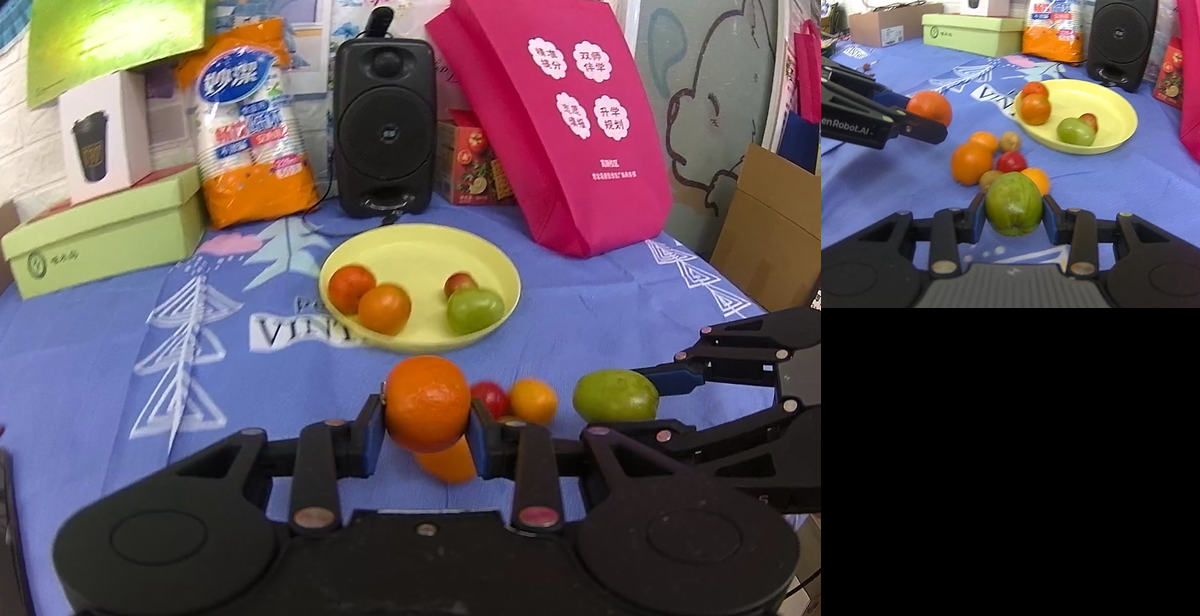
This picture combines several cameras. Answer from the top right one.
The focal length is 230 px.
Prompt: Which is more close to camera, the spot at pixel 1093,176 or the green fruit at 1013,204?
Response: green fruit at 1013,204

Prompt: What's the distance from my viewpoint to the counter at 1169,191, in cm?
Response: 23.2

Prompt: Which would the camera see as farther away: the spot at pixel 1198,205 or the spot at pixel 1039,69?
Response: spot at pixel 1039,69

Prompt: What's the difference between how far the spot at pixel 969,87 is and how far the spot at pixel 1069,129 is from the camera, in cm?
Response: 11.7

Prompt: What distance is there between the counter at 1169,191 and the green fruit at 1013,204, in cm?
Response: 21.9

